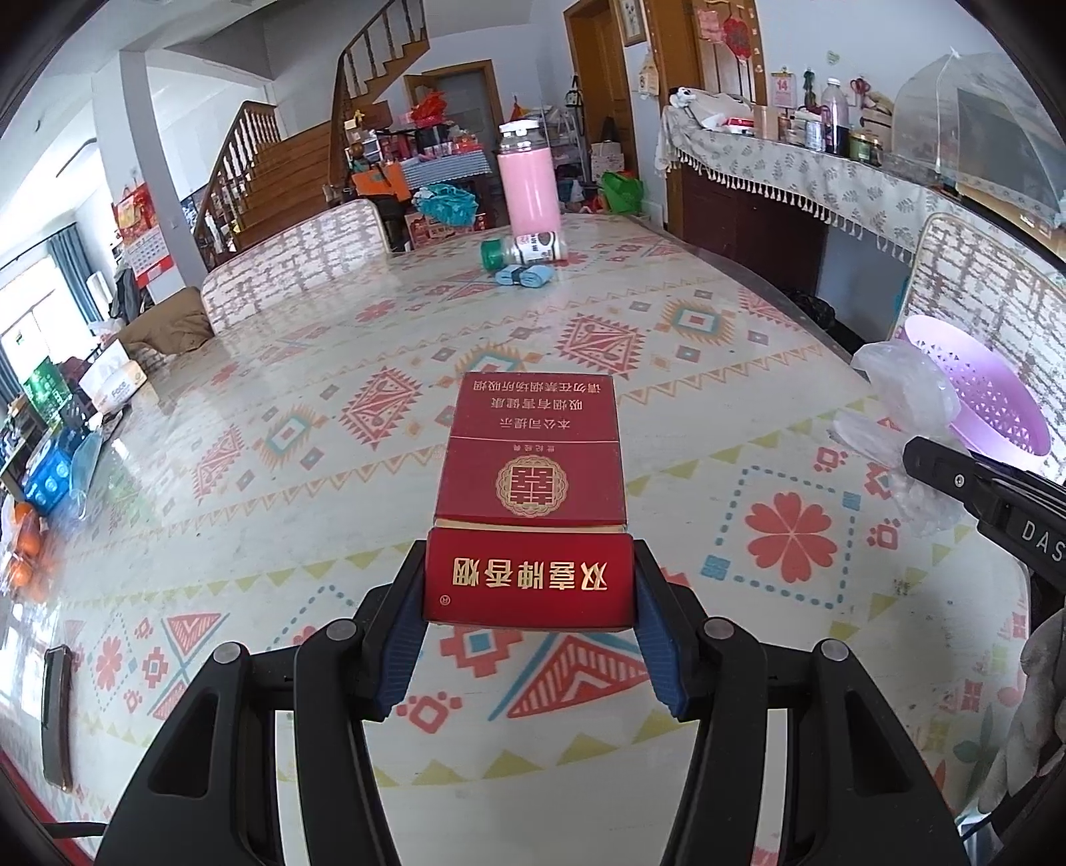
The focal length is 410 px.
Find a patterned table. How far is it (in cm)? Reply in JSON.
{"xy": [332, 465], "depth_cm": 27.4}
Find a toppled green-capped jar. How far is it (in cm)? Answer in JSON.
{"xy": [525, 248], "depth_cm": 45.2}
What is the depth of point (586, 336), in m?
0.336
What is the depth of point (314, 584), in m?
0.203
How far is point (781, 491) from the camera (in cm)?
19.6
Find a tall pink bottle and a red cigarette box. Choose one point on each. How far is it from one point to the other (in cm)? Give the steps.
Tall pink bottle: pixel (528, 184), depth ≈ 44.6 cm
Red cigarette box: pixel (531, 478), depth ≈ 12.0 cm
Difference across the image ≈ 33.9 cm
Depth difference = 44.6 − 12.0 = 32.6 cm
Straight-line distance = √(difference across the image² + depth difference²) = √(33.9² + 32.6²) = 47.0 cm
